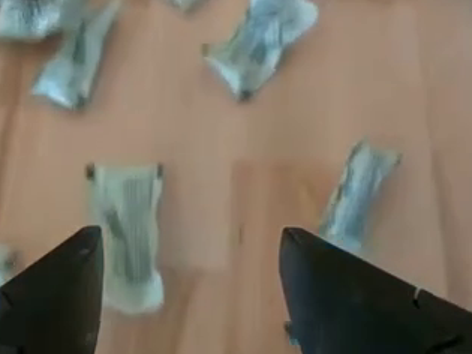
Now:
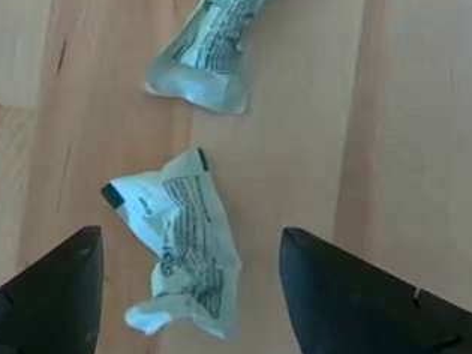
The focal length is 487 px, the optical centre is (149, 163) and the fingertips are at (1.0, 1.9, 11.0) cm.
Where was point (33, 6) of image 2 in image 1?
[220, 203]
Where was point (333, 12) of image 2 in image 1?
[420, 197]
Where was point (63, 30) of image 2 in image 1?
[240, 219]
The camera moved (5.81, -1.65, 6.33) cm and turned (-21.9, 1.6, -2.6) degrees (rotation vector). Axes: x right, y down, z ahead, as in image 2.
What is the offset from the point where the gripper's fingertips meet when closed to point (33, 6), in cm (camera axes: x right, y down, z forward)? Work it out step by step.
In image 1: (220, 203)
Lens distortion: small
Corrected for the turn = (220, 203) rotated by (21.9, -1.6, 2.6) degrees = (211, 16)
Parallax in x = 211 - 33 = 178 px
Pixels from centre = 211 - 149 = 62 px
Depth = (focal length × move right - pixels from centre × move ahead) / parallax = (487 × 5.81 - 62 × 6.33) / 178 = (2829.47 - 392.46) / 178 = 2437.01 / 178 = 13.7 cm
Right of the camera = (x - centre x) × depth / focal length = (33 - 149) × 13.7 / 487 = -3.3 cm
Down from the camera = (y - centre y) × depth / focal length = (6 - 163) × 13.7 / 487 = -4.4 cm
From the fingertips = (right, down, depth) - fingertips = (-3.3, -4.4, 13.7) - (1.0, 1.9, 11.0) = (-4.3, -6.3, 2.7) cm
Between the fingers? no
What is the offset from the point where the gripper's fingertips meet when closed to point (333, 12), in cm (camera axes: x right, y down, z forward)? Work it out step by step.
In image 1: (420, 197)
Lens distortion: small
Corrected for the turn = (420, 197) rotated by (21.9, -1.6, 2.6) degrees = (416, 19)
Parallax in x = 416 - 333 = 83 px
Pixels from centre = 416 - 149 = 267 px
Depth = (focal length × move right - pixels from centre × move ahead) / parallax = (487 × 5.81 - 267 × 6.33) / 83 = (2829.47 - 1690.11) / 83 = 1139.36 / 83 = 13.7 cm
Right of the camera = (x - centre x) × depth / focal length = (333 - 149) × 13.7 / 487 = 5.2 cm
Down from the camera = (y - centre y) × depth / focal length = (12 - 163) × 13.7 / 487 = -4.2 cm
From the fingertips = (right, down, depth) - fingertips = (5.2, -4.2, 13.7) - (1.0, 1.9, 11.0) = (4.2, -6.1, 2.7) cm
Between the fingers? no
